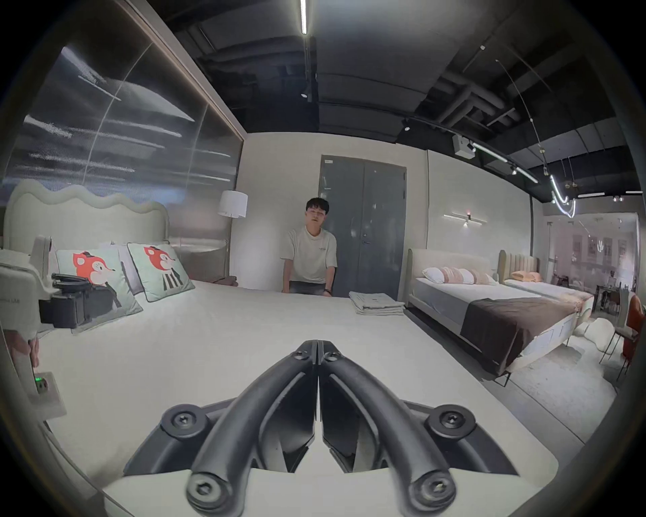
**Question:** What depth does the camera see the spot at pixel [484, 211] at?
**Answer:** Its depth is about 285.4 centimeters.

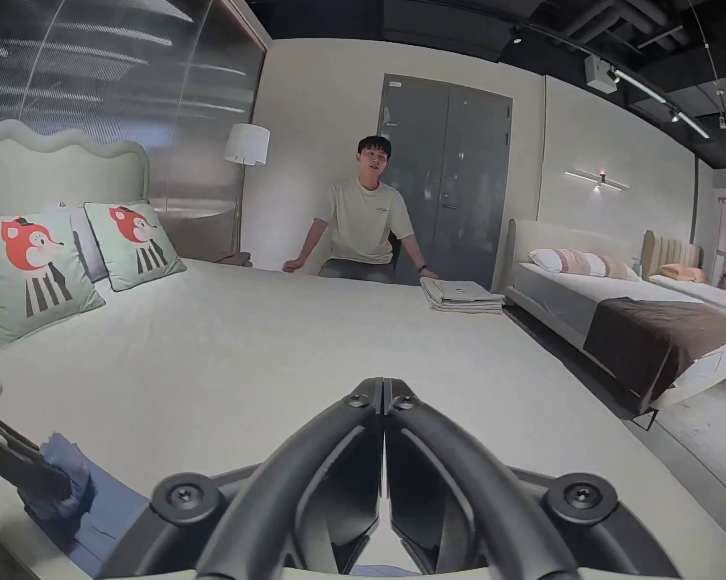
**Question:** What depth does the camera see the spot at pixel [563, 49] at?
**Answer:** Its depth is about 201.9 centimeters.

